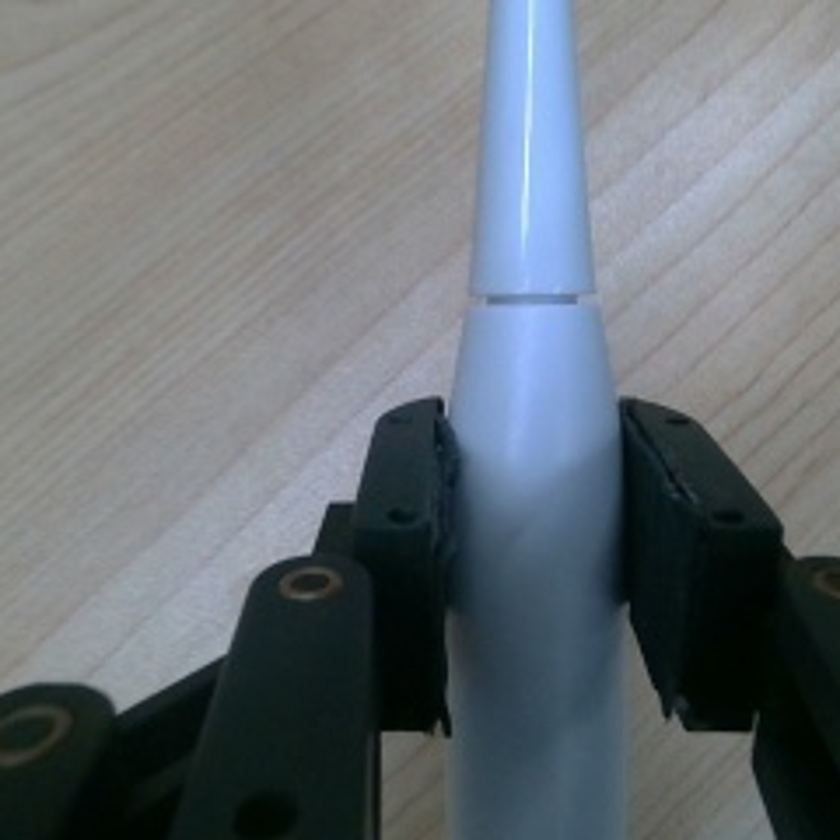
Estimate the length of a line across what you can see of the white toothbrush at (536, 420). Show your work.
Real size ≈ 2.1 cm
Endpoints: (449, 420), (617, 420)
Size in pixels = 617 - 449 = 168 px
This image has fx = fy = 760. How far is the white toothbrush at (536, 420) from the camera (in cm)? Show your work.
Depth = focal length · real size / size in pixels = 760 · 2.1 / 168 = 9.5 cm
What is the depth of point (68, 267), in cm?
15.2
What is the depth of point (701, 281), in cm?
14.4
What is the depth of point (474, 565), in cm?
9.5
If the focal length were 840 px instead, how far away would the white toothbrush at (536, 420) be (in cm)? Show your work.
Depth = focal length · real size / size in pixels = 840 · 2.1 / 168 = 10.5 cm
